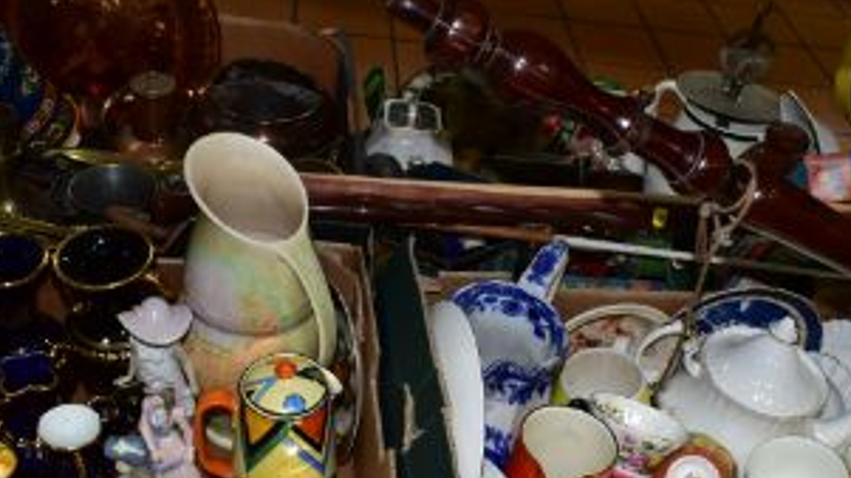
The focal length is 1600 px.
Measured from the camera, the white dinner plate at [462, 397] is 132.0 cm away.
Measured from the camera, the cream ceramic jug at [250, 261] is 132.6 cm away.
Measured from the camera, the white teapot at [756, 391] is 144.2 cm away.
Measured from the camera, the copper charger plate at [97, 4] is 174.6 cm away.
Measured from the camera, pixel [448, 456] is 127.1 cm away.
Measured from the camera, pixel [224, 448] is 137.8 cm away.
